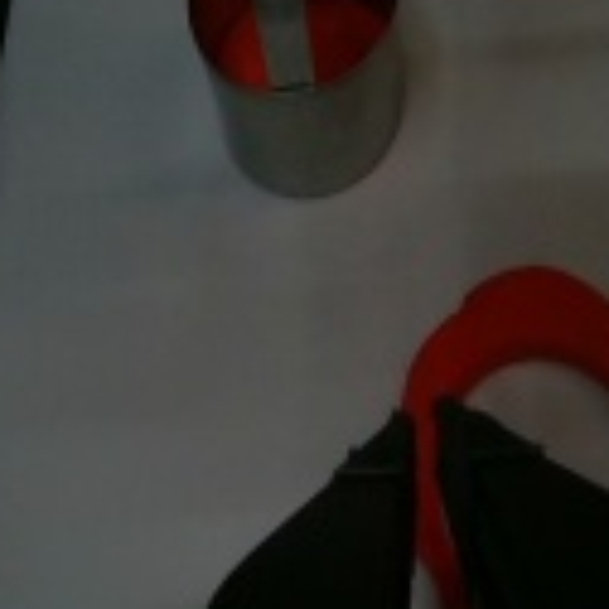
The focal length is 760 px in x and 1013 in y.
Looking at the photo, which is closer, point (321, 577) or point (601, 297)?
point (321, 577)

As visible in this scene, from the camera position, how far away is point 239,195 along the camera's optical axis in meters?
0.22

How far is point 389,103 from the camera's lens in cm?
21.0

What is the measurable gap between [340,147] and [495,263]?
0.05 m

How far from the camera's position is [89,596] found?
0.611 feet

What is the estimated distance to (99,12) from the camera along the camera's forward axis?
25.8 centimetres

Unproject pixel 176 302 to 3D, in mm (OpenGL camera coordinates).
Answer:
(-34, 0, -213)

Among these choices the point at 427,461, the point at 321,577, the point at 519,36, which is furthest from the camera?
the point at 519,36

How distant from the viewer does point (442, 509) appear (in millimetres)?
174

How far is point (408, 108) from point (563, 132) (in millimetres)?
46

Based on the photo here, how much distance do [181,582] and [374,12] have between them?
12.5cm

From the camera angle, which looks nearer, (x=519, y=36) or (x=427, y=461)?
(x=427, y=461)

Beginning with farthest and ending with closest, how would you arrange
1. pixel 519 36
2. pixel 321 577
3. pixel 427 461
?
pixel 519 36
pixel 427 461
pixel 321 577

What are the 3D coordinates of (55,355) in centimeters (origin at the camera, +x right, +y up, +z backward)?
(-6.6, -1.0, -21.2)

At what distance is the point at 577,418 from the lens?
18.1 cm

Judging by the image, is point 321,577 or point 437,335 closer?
point 321,577

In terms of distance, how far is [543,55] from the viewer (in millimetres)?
225

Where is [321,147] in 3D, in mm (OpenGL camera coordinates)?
(5, 31, -204)

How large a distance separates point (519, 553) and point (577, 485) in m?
0.02

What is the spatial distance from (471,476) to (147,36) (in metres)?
0.18

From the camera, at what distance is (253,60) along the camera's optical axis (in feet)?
0.71

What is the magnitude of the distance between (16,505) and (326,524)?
0.12m

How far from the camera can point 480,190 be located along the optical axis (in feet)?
0.69
